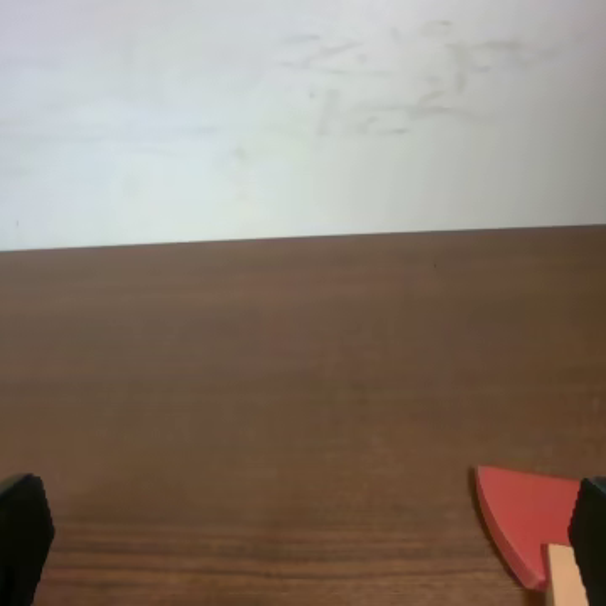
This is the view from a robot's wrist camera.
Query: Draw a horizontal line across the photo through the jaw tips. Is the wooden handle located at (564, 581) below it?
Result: yes
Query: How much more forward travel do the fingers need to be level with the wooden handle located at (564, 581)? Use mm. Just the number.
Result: 96
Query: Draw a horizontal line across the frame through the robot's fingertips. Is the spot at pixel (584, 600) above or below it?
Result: below
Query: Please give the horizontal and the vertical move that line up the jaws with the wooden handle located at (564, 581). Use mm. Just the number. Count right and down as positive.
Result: (+115, +142)
